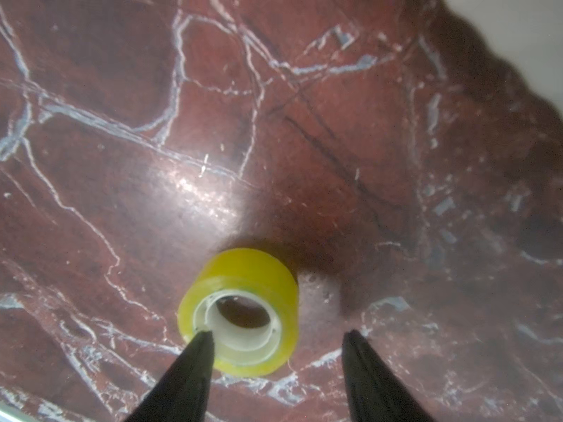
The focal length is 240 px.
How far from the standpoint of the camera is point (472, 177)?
83mm

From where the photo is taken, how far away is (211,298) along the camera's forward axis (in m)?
0.092

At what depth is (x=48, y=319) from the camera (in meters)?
0.126

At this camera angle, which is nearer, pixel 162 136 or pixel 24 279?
pixel 162 136

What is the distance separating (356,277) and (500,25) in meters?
0.087

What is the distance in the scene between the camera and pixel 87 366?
137mm

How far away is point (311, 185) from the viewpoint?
89 millimetres

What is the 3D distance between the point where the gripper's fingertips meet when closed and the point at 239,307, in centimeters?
2.3

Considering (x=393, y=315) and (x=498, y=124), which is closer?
(x=498, y=124)

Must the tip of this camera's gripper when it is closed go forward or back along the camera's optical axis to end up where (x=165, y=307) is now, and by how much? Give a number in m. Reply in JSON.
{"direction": "forward", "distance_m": 0.020}

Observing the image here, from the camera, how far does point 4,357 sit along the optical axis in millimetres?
141

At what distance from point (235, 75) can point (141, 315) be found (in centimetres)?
11.4

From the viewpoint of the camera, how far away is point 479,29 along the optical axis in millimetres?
68

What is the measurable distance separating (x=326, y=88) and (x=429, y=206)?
0.178 ft

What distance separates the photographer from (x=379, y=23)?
0.070 meters

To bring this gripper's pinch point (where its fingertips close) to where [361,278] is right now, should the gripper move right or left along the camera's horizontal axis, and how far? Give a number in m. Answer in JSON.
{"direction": "right", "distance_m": 0.035}

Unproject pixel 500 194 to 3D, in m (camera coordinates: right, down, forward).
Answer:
(0.077, -0.005, 0.085)

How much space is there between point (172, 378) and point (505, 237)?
12.2cm

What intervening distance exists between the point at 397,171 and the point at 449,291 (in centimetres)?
5.4

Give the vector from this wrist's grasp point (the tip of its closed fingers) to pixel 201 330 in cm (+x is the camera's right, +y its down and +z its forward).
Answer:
(-3.2, -0.4, 0.1)

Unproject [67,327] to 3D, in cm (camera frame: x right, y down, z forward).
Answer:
(-11.6, 5.9, 12.7)

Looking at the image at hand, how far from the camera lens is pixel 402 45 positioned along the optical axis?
7.2 centimetres

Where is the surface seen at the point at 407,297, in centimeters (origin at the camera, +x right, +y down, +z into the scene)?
(5.3, 3.4, 10.2)

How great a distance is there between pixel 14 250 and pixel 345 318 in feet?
0.528

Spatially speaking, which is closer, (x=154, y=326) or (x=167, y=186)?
(x=167, y=186)
